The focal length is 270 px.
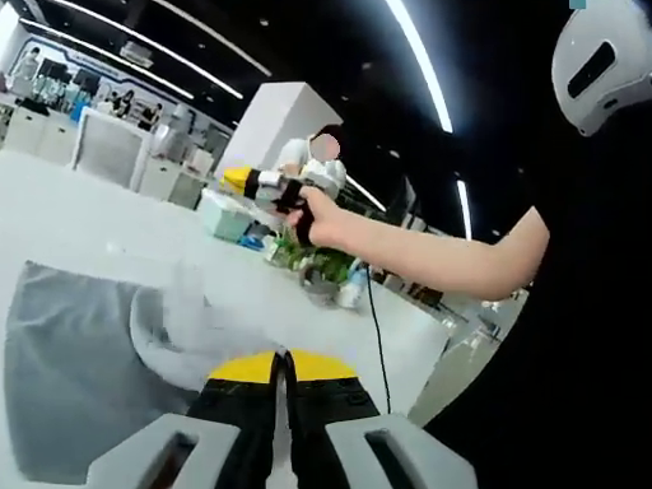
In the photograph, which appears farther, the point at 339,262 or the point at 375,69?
the point at 375,69

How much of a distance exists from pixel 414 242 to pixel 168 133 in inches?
145.21

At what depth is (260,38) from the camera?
267.4 centimetres

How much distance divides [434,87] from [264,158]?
2.277m

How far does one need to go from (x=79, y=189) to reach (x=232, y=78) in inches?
185.09

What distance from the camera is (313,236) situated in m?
0.391

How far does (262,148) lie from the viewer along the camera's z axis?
3.372 meters

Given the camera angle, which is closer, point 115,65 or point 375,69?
point 375,69

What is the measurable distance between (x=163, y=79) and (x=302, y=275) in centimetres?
646.2

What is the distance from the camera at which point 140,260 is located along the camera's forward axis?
1.580 ft

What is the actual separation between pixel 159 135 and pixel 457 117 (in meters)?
3.888

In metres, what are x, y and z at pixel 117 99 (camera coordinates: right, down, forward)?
(-4.404, -3.111, 3.886)

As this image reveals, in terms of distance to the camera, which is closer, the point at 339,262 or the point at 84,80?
the point at 339,262

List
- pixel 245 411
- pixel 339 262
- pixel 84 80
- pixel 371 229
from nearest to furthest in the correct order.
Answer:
pixel 245 411, pixel 371 229, pixel 339 262, pixel 84 80

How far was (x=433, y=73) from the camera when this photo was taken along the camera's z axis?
177.4 cm

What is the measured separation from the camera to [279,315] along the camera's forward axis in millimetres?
641

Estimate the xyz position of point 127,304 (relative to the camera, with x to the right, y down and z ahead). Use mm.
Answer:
(-302, 100, 329)

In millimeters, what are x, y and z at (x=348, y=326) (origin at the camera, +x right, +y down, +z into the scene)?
(73, 257, 819)

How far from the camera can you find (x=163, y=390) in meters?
0.239

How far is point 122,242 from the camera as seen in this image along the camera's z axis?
0.492 meters

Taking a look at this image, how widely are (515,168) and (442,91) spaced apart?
1.721 m

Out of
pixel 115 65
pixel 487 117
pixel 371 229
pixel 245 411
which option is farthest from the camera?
pixel 115 65

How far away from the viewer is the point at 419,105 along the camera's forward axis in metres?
2.805
